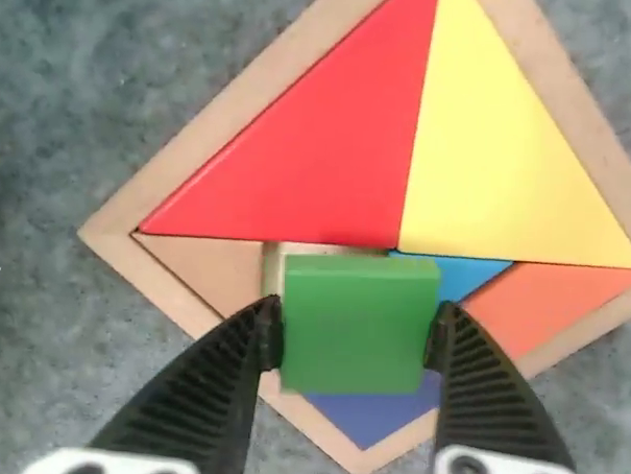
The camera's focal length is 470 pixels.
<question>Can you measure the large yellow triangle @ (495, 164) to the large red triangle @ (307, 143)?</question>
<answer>4.7 cm</answer>
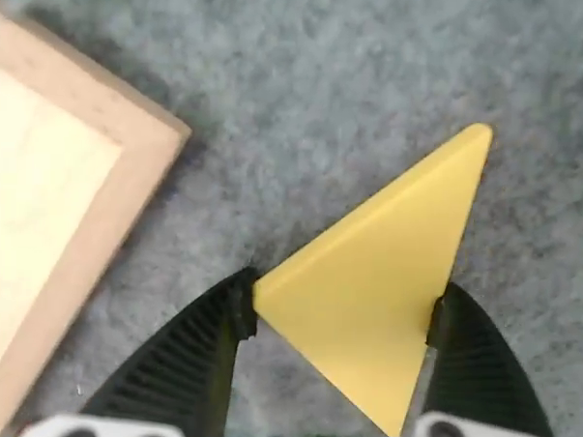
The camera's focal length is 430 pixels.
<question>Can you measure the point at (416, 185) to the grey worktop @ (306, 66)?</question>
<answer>3.7 cm</answer>
